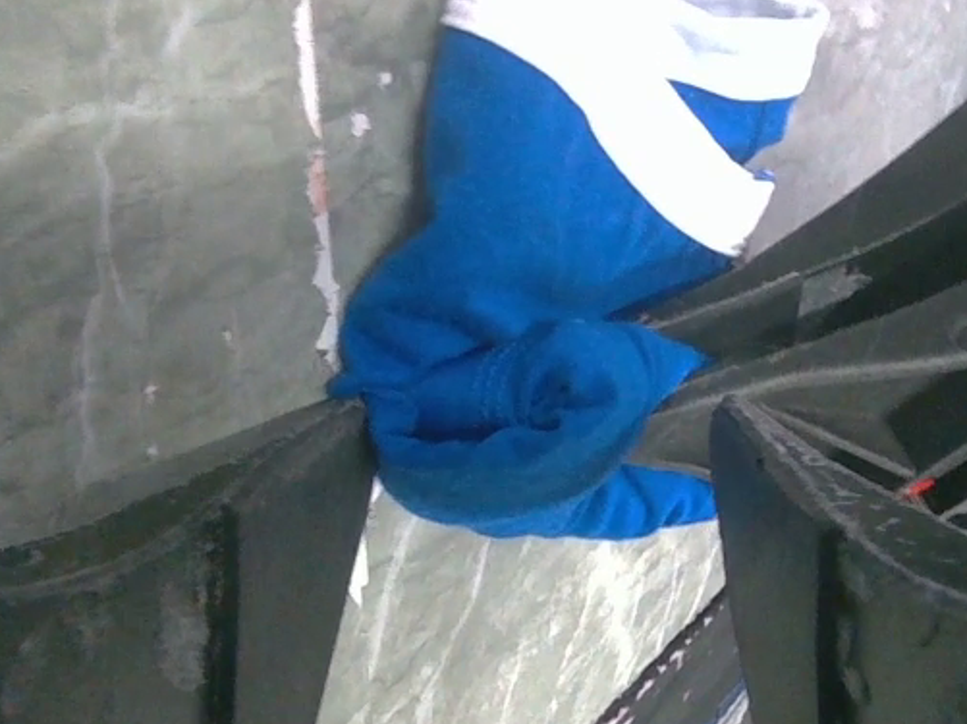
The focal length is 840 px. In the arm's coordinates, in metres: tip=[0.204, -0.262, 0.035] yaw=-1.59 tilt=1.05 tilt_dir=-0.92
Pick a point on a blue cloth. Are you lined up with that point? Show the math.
Blue cloth: at (504, 373)
Going straight down, the gripper lands at: (516, 398)
Error right in the picture: about -0.001 m
Error up in the picture: about 0.006 m
Picture right, in the arm's axes = (cos(yaw), sin(yaw)) = (cos(-1.59), sin(-1.59)) = (-0.019, -1.000)
Picture up, in the arm's axes = (-sin(yaw), cos(yaw)) = (1.000, -0.019)
Move = error right * picture right + error up * picture up = -0.001 * (-0.019, -1.000) + 0.006 * (1.000, -0.019) = (0.006, 0.001) m
Goal = tip + move = (0.204, -0.262) + (0.006, 0.001) = (0.210, -0.261) m
Distance to move = sqrt(0.006^2 + 0.001^2) = 0.006 m
Lined up (within 0.02 m)? 0.006 < 0.02, so yes
